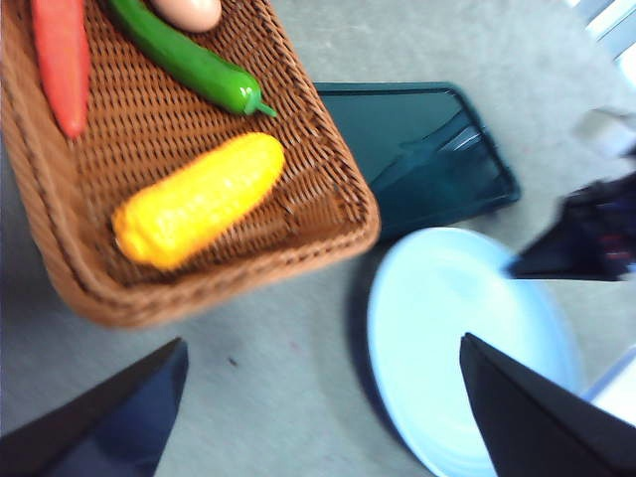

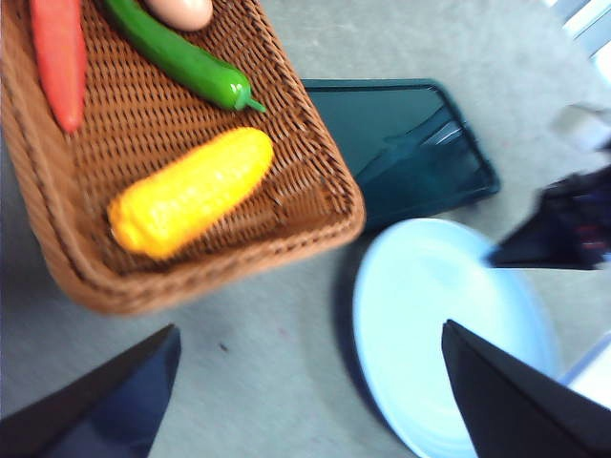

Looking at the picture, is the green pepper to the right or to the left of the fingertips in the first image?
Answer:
left
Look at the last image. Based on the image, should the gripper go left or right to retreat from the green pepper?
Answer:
right
